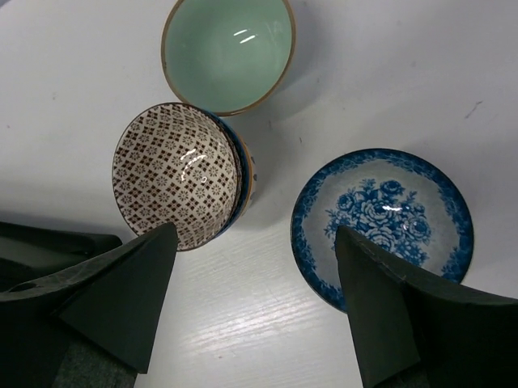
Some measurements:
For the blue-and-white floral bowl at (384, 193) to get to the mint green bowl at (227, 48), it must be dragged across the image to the left.
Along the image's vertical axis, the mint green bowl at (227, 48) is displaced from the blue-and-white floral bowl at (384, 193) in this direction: up.
